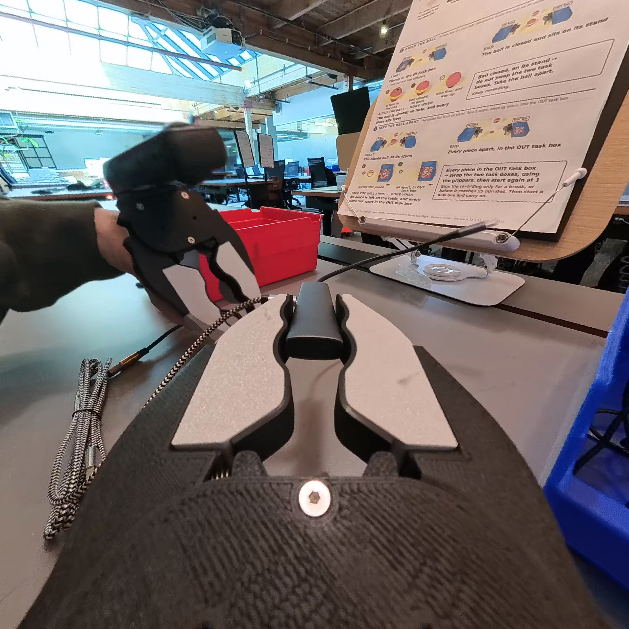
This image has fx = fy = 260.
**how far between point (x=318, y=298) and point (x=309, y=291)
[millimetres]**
13 millimetres

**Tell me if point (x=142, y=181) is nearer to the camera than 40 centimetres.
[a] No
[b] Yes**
[b] Yes

